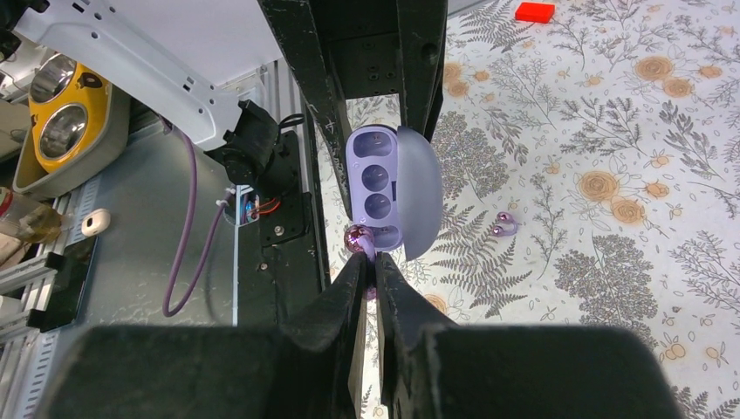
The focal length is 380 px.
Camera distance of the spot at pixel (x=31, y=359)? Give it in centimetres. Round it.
Approximately 60 cm

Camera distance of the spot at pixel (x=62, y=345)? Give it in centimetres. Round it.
Approximately 59 cm

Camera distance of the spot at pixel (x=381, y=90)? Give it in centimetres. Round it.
Approximately 23 cm

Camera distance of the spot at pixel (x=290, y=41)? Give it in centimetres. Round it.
Approximately 16 cm

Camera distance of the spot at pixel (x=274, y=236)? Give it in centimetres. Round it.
Approximately 54 cm

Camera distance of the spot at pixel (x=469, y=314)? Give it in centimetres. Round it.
Approximately 41 cm

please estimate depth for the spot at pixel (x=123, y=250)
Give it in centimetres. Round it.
Approximately 65 cm

